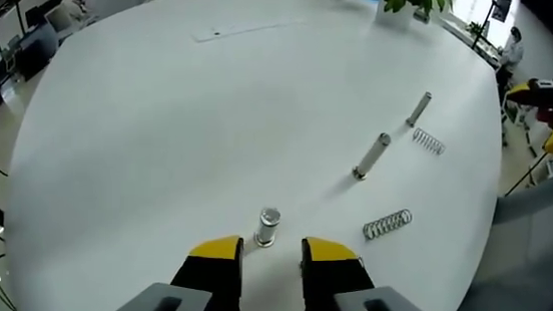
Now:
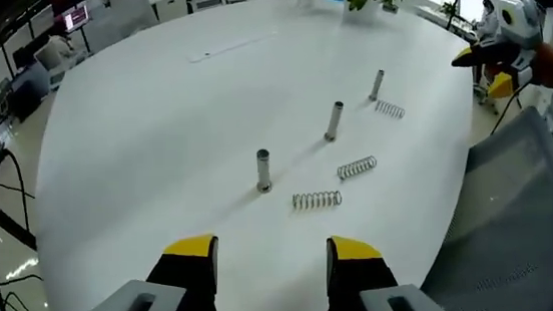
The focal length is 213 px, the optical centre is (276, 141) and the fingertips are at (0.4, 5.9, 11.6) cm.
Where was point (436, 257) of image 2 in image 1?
out of view
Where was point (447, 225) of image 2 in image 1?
[466, 290]
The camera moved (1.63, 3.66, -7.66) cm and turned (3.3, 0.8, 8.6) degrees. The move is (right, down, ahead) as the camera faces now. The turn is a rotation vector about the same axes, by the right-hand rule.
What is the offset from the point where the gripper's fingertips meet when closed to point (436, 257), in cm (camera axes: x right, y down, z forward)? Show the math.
Match in image 1: out of view, so can't triangulate
Depth ≈ 16.6 cm
Right of the camera ≈ 18.6 cm
Down from the camera ≈ 13.4 cm
From the fingertips = (right, down, depth) − fingertips = (18.6, 13.4, 16.6) − (0.4, 5.9, 11.6) = (18.2, 7.5, 5.0) cm
If I closed now, would that point be between the fingertips? no
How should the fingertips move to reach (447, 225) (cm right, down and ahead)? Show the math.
Match in image 1: (466, 290)
Lens distortion: too large to triangulate
Depth ≈ 18.8 cm
Right of the camera ≈ 21.7 cm
Down from the camera ≈ 10.6 cm
From the fingertips = (right, down, depth) − fingertips = (21.7, 10.6, 18.8) − (0.4, 5.9, 11.6) = (21.3, 4.7, 7.2) cm
If I closed now, would that point be between the fingertips? no
